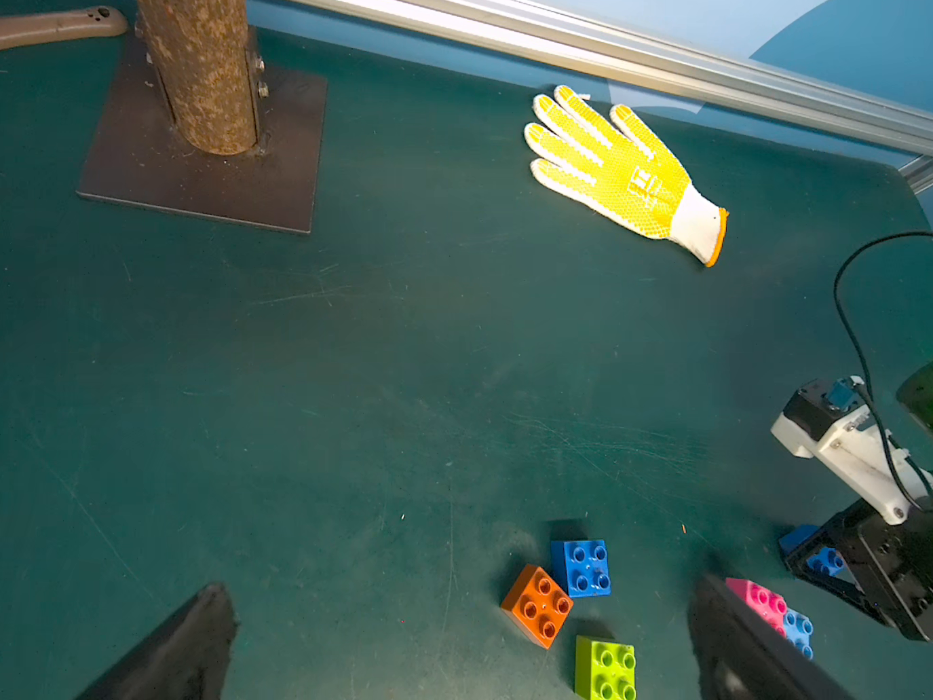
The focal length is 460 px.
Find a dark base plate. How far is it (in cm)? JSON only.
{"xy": [146, 169], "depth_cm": 31.0}
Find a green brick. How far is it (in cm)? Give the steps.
Pixel: (602, 670)
Edge pixels: (575, 667), (634, 667)
Size in the image = 634 - 575 = 59 px
Real size ~ 3.7 cm
Distance from the camera = focal length * real size / size in the image = 460 * 3.7 / 59 = 28.8 cm
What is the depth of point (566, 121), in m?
0.44
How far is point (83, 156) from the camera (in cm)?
30.1
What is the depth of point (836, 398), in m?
0.31
